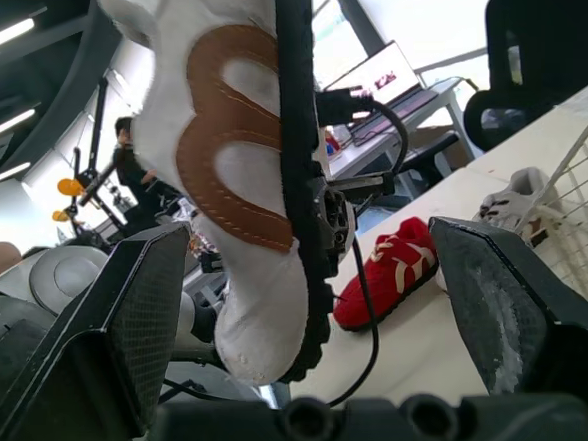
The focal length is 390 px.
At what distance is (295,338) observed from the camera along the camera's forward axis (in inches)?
5.32

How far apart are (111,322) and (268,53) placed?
84mm

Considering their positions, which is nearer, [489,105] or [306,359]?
[306,359]

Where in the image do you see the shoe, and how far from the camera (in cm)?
(236,177), 11.5 cm

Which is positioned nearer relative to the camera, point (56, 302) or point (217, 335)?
point (217, 335)

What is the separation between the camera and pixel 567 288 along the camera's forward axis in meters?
0.06

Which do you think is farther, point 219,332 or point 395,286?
point 395,286

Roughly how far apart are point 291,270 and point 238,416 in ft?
0.27

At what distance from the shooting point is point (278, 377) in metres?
0.14

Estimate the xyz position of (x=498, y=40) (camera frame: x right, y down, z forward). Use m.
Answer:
(0.662, -0.582, 1.258)

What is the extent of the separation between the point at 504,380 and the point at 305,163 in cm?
7.9

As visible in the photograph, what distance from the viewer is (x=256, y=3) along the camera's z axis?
0.352 ft

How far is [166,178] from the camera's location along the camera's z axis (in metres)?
0.11

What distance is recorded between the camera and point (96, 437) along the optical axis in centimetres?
6.3

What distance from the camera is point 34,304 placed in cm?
26.5

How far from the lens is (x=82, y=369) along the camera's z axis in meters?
0.06

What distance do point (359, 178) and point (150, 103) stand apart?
0.412 ft

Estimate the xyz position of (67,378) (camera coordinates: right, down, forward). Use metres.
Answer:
(-0.034, 0.024, 0.057)
